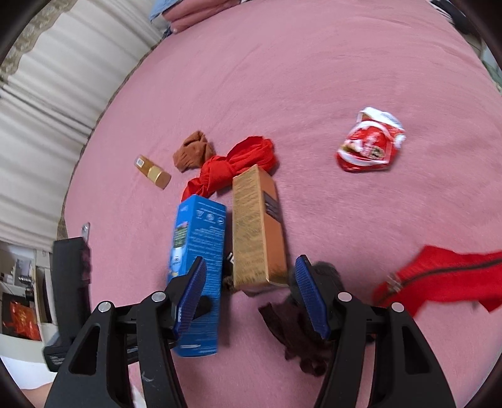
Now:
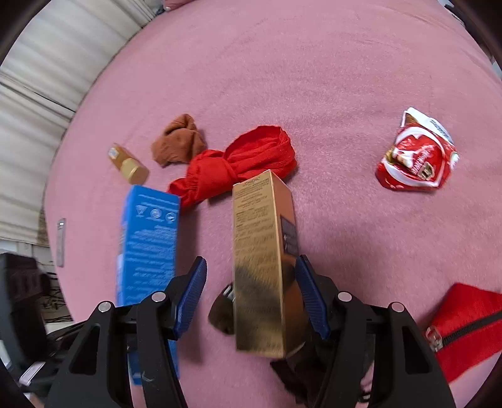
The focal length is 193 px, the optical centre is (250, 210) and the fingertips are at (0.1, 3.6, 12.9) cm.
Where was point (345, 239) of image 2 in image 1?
[314, 211]
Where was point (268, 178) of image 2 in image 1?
[254, 169]
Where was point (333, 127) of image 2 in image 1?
[305, 132]
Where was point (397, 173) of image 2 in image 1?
[350, 157]
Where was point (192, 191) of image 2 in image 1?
[205, 186]
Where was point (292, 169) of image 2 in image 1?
[274, 164]
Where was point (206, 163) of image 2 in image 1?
[214, 164]
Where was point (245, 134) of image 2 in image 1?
[240, 143]
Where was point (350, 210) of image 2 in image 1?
[317, 189]
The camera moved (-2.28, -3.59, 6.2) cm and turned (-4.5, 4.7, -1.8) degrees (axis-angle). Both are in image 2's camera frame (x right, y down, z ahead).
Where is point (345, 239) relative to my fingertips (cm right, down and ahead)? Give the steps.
Match in image 1: (314, 211)
Lens distortion: too large to triangulate
Depth ~ 13.6 cm
Right of the camera ~ 7.4 cm
Down from the camera ~ 2.3 cm
From the fingertips = (right, down, depth) - fingertips = (7.4, 2.3, 13.6) - (0.1, 3.6, 12.9) = (7.3, -1.3, 0.7) cm
If I closed now, would that point be between the fingertips? no
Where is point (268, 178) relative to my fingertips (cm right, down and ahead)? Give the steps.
Match in image 1: (254, 169)
Lens distortion: small
Corrected for the turn = (254, 169) rotated by (4.5, -4.7, 1.8) degrees = (240, 153)
Shift in x = 240 - 268 = -28 px
Pixels from centre = 240 - 250 = -10 px
Depth = (focal length * move right - pixels from centre * move ahead) / shift = (193 * (-2.28) - (-10) * 6.2) / (-28) = (-440.04 - (-62)) / (-28) = -378.04 / (-28) = 13.5 cm
Right of the camera = (x - centre x) * depth / focal length = (268 - 250) * 13.5 / 193 = 1.3 cm
Down from the camera = (y - centre y) * depth / focal length = (178 - 210) * 13.5 / 193 = -2.2 cm
From the fingertips = (right, down, depth) - fingertips = (1.3, -2.2, 13.5) - (0.1, 3.6, 12.9) = (1.2, -5.8, 0.6) cm
If I closed now, would that point be between the fingertips? no
